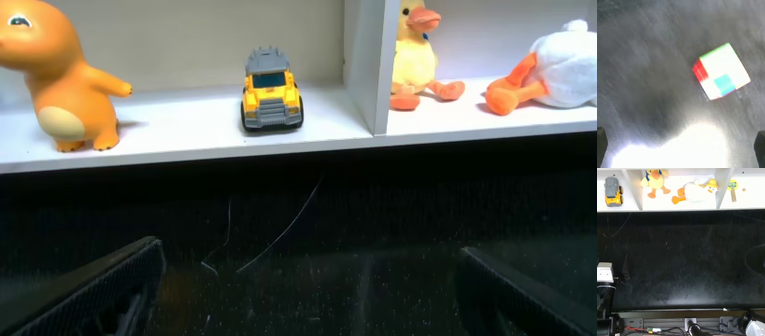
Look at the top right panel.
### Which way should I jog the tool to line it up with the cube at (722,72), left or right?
right

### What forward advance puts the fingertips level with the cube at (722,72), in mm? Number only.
122

